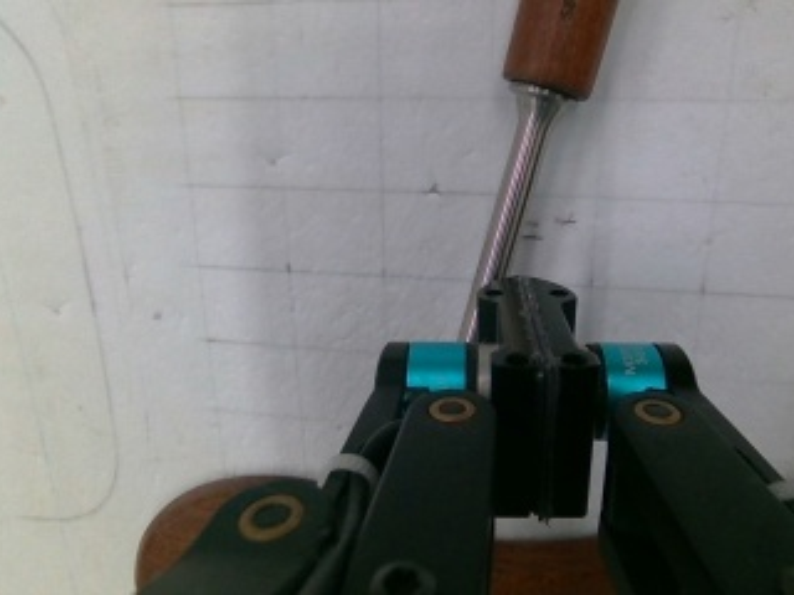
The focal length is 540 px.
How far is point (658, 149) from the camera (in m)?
0.110
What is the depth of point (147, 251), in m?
0.133
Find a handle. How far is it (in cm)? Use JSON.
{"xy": [562, 28], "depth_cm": 9.3}
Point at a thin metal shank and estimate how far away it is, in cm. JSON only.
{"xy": [539, 105], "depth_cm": 10.0}
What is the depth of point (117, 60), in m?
0.121
